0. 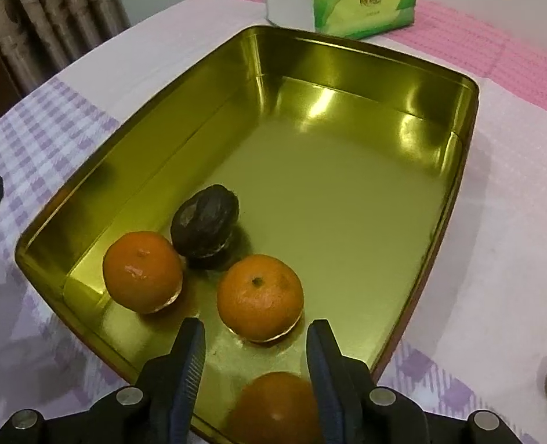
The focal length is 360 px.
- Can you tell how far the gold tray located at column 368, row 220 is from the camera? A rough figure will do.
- about 19 cm
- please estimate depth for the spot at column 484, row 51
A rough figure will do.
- about 30 cm
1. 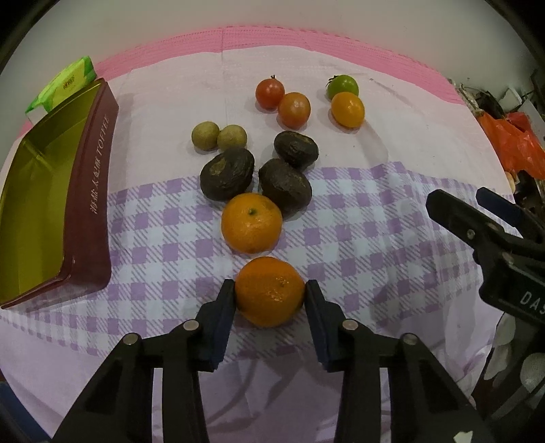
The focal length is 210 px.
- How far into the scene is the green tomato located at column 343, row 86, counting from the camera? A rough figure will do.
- about 18 cm
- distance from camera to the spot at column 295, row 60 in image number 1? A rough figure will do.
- about 23 cm
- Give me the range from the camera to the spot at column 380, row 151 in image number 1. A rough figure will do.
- about 17 cm
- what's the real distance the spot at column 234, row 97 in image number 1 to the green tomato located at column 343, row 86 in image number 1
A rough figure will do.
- about 12 cm
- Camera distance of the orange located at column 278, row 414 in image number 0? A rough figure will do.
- about 13 cm
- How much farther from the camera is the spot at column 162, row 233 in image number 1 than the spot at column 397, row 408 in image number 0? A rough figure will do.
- 7 cm
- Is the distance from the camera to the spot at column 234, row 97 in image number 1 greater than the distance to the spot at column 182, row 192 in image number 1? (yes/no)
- yes
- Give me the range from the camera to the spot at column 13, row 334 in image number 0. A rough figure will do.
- about 17 cm
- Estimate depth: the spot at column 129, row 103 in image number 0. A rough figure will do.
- about 29 cm
